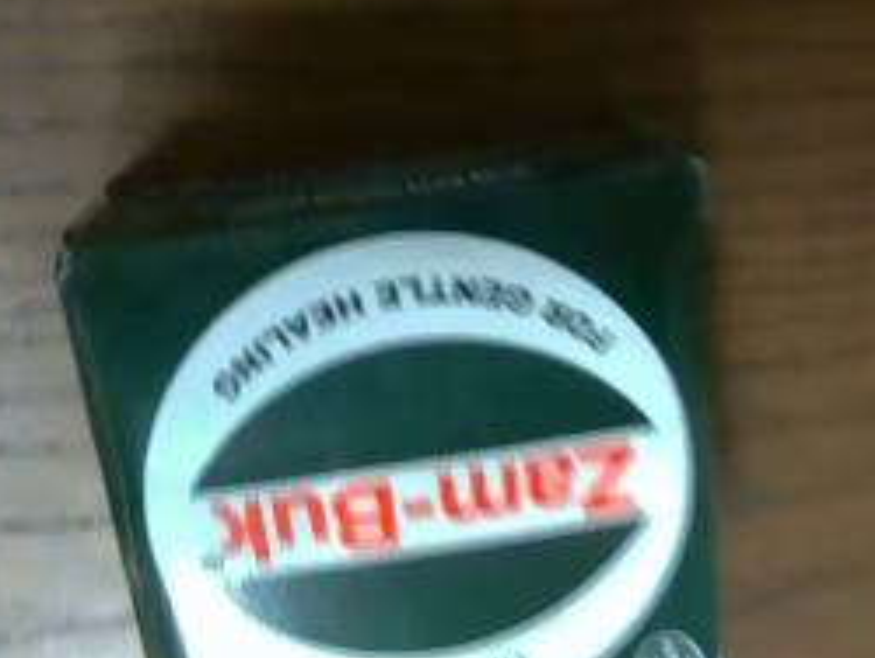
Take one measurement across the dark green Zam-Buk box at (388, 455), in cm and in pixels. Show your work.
Physical size ≈ 6.1 cm
Edges: (106, 486), (708, 421)
Size in the image = √((708 - 106)² + (486 - 421)²) = 605 px
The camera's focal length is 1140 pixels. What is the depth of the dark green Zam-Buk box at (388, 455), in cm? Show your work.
Depth = focal length × physical size / size in the image = 1140 × 6.1 / 605 = 11.5 cm
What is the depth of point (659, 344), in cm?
11.3
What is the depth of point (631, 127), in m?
0.133
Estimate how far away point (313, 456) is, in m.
0.112
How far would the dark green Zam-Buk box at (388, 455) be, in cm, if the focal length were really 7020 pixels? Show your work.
Depth = focal length × physical size / size in the image = 7020 × 6.1 / 605 = 70.8 cm
